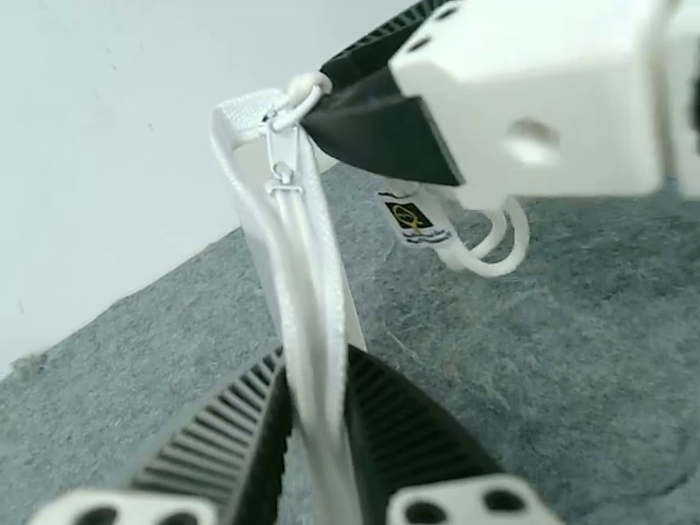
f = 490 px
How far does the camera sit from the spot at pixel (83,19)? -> 14.9 inches
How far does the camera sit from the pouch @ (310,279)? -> 4.9 inches
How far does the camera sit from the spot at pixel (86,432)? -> 15.9 inches
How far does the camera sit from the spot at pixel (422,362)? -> 11.4 inches
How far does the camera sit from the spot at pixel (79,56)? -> 15.5 inches
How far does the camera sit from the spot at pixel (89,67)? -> 15.8 inches
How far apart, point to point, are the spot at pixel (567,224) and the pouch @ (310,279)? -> 9.3 inches
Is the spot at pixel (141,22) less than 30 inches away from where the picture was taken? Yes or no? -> yes
